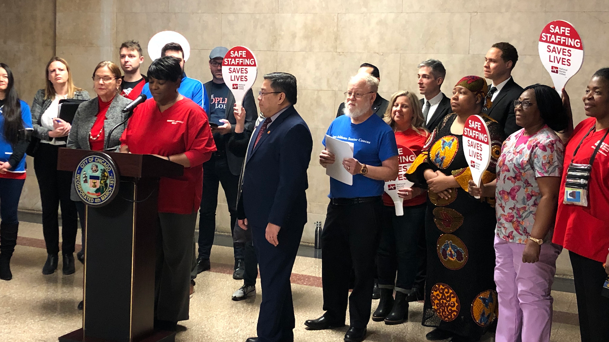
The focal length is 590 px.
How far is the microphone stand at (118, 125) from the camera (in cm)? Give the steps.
Edges: (127, 105), (105, 150)
True size across the line of sight ≈ 28.7 cm
Size in pixels = √((127 - 105)² + (150 - 105)²) = 50 px
Depth = focal length · true size / size in pixels = 590 · 28.7 / 50 = 338.7 cm
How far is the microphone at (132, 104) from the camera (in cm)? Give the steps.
Edges: (124, 112), (145, 94)
True size across the line of sight ≈ 16.2 cm
Size in pixels = √((145 - 124)² + (112 - 94)²) = 28 px
Depth = focal length · true size / size in pixels = 590 · 16.2 / 28 = 341.4 cm
